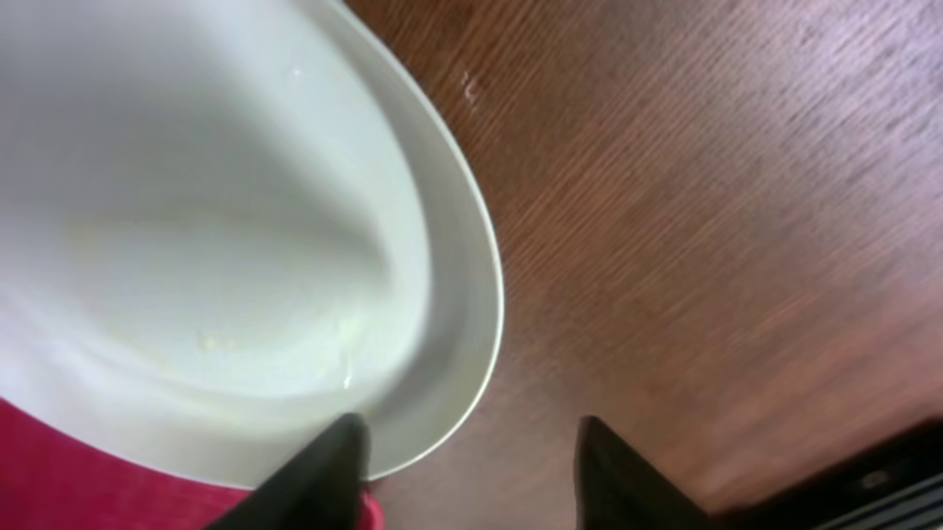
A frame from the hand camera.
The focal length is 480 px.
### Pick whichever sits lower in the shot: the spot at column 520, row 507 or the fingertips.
the spot at column 520, row 507

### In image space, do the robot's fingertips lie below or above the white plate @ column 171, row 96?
below

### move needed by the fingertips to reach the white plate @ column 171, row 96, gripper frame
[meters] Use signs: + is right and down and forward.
-0.083, -0.058, +0.068

